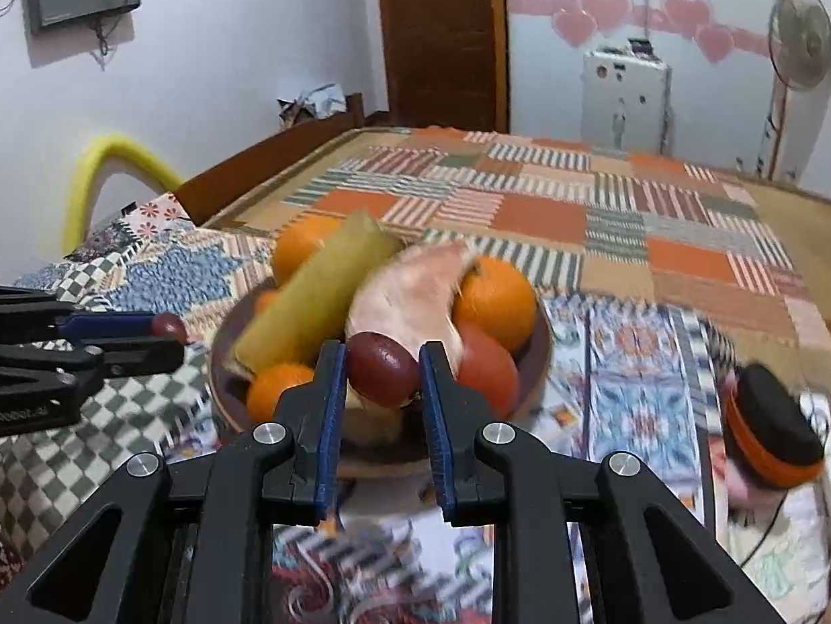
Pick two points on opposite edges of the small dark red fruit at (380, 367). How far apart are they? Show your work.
Physical size ≈ 1.9 cm
Edges: (365, 398), (394, 340)
Size in the image = √((394 - 365)² + (398 - 340)²) = 65 px
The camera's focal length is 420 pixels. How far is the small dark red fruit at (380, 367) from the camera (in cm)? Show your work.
Depth = focal length · physical size / size in the image = 420 · 1.9 / 65 = 12.3 cm
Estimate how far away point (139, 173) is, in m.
1.31
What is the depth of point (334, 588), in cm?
12.5
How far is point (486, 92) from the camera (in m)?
2.52
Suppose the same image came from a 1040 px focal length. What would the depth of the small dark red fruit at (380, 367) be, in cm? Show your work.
Depth = focal length · physical size / size in the image = 1040 · 1.9 / 65 = 30.4 cm
